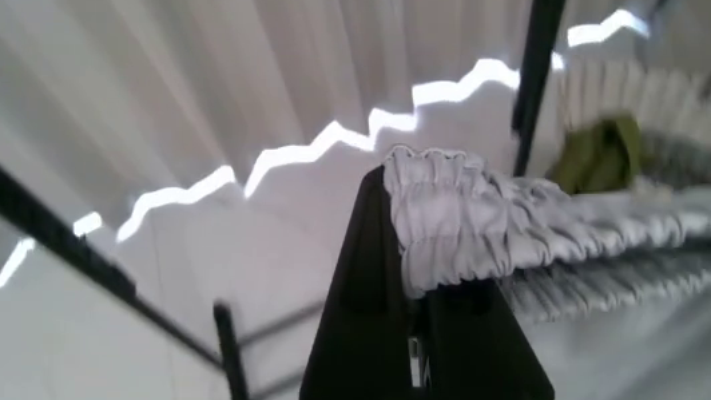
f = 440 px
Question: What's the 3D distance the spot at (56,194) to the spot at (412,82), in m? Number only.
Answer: 1.102

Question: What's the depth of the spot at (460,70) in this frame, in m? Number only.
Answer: 1.479

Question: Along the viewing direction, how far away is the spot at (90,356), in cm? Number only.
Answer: 112.4

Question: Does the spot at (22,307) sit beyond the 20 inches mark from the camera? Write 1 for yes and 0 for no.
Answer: 1

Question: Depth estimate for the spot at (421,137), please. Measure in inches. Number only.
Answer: 56.1

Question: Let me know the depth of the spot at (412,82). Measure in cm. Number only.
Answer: 140.2

